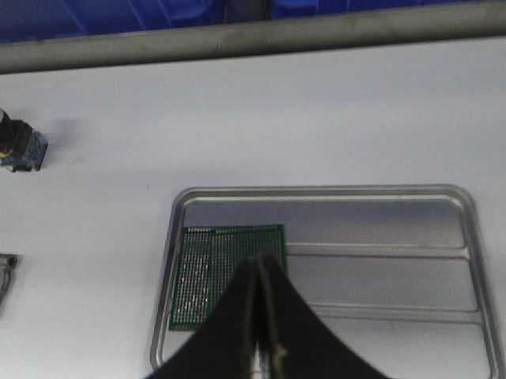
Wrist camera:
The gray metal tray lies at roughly 27.3 centimetres from the camera.
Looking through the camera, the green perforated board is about 29.5 centimetres away.
